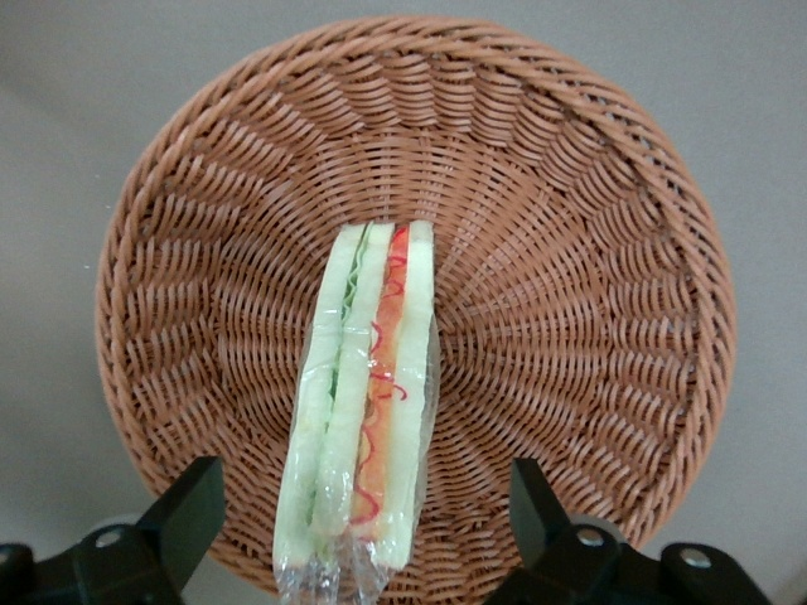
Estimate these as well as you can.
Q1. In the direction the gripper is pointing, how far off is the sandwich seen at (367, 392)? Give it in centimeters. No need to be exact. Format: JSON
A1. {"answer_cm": 3}

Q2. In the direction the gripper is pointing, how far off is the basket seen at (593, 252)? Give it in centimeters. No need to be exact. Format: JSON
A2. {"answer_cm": 10}

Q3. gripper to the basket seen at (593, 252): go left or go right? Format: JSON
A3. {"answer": "right"}

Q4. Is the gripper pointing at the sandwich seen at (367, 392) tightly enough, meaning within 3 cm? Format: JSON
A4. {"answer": true}

